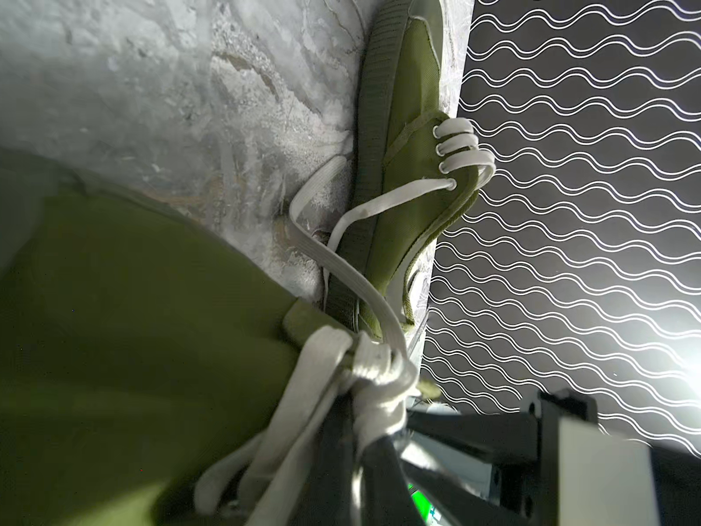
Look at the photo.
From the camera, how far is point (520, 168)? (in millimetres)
Roughly 560 millimetres.
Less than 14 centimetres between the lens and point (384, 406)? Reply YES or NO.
YES.
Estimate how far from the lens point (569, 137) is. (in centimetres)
Roughly 50.8 centimetres.
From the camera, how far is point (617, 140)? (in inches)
Roughly 18.8 inches.
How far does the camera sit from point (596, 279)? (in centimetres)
Roughly 55.9 centimetres.
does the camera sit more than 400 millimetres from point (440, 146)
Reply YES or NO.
NO.
